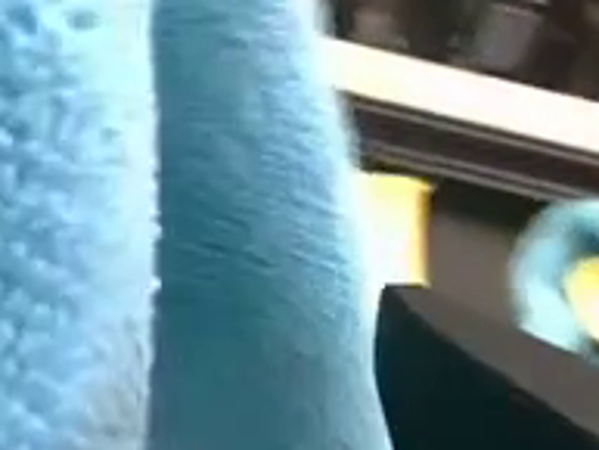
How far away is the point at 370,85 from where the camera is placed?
0.655 m

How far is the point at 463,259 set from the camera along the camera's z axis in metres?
0.551

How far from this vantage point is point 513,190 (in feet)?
1.998

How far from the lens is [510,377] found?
9.2 centimetres

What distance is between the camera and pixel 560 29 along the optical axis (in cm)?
216.4

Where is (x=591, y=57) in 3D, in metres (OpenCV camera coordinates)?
(0.562, -0.342, 2.200)

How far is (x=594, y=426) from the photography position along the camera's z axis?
8.3 centimetres

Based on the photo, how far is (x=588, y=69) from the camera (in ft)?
7.278

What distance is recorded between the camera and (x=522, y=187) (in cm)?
61.2

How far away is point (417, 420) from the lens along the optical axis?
0.101 metres
